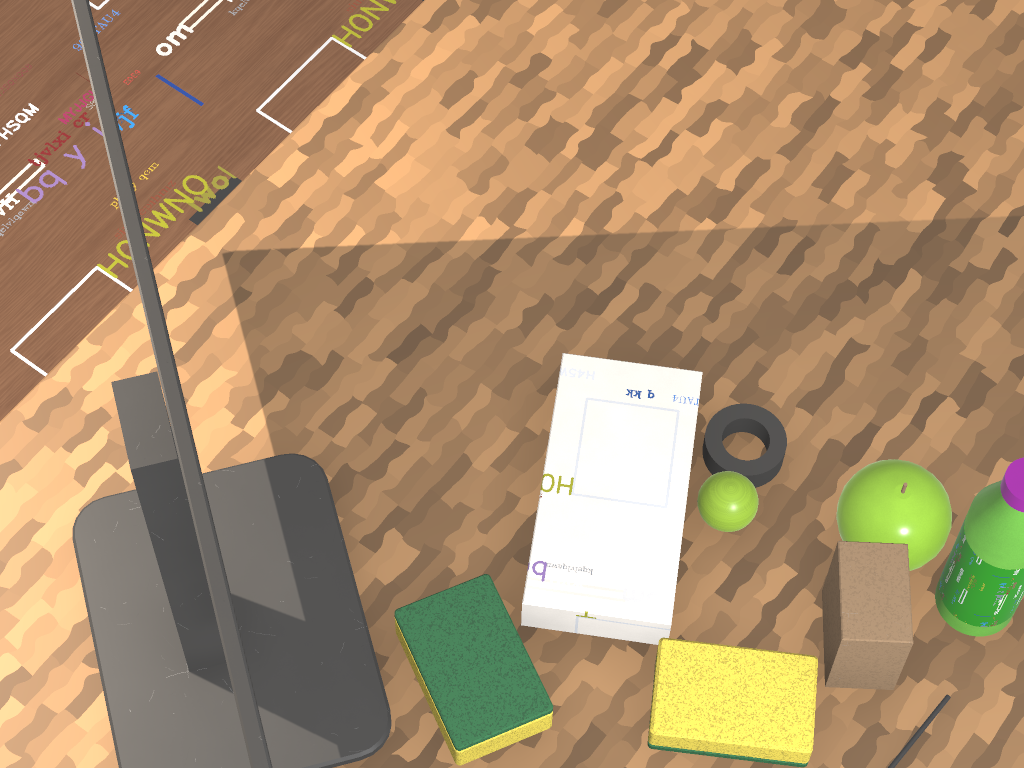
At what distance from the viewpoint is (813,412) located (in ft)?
4.887

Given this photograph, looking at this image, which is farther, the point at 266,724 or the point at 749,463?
the point at 749,463

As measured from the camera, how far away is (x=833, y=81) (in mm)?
1633

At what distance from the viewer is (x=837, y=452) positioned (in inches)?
58.04

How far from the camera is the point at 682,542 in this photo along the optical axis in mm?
1439

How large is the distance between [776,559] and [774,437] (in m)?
0.083

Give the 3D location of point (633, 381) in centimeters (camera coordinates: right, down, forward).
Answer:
(8.1, -0.2, 146.0)

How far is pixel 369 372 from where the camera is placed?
1.501 m

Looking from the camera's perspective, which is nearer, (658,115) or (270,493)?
(270,493)

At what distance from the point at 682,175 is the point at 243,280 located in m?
0.325

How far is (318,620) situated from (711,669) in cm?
25.1

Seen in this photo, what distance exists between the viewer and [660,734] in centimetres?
134.4

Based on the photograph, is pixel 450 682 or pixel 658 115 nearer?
pixel 450 682

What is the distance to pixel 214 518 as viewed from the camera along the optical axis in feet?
4.698

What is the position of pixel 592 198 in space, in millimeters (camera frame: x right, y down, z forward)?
(58, -133, 1577)

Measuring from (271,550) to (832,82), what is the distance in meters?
0.558

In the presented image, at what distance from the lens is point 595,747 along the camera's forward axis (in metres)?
1.366
